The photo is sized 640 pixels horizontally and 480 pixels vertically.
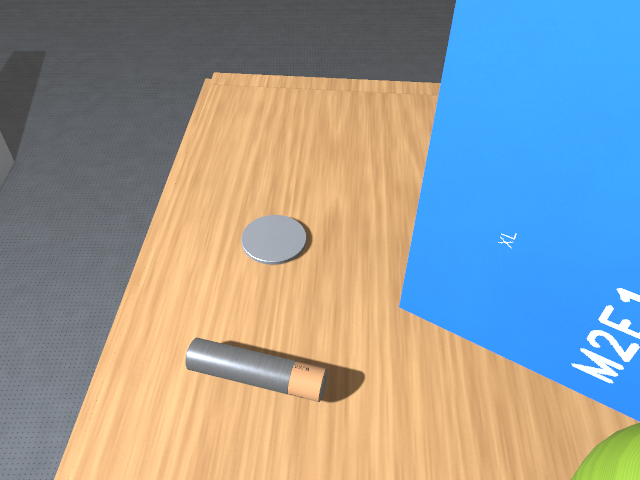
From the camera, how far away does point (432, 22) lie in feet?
9.830

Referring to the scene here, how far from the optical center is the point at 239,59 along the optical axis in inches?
106.72

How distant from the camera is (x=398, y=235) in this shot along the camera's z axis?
0.232m

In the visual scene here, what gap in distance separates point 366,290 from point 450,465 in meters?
0.068

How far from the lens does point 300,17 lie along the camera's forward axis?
3.013 metres

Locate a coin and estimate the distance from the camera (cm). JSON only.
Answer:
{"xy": [273, 239], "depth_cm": 22.7}

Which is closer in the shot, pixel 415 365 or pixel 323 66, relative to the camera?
pixel 415 365

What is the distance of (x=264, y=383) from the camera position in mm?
178

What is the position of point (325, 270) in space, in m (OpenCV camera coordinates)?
(0.002, 0.012, 0.219)

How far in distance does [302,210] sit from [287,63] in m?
2.584

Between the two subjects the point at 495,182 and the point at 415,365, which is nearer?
the point at 495,182

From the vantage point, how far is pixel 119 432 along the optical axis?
0.570ft

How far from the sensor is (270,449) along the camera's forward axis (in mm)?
171

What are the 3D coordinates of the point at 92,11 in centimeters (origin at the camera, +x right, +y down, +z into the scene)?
(-118.7, -119.2, 302.6)

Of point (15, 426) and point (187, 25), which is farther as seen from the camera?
point (187, 25)

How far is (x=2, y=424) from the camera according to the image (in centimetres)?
145.8

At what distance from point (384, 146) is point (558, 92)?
147 mm

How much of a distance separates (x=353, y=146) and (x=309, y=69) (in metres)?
2.498
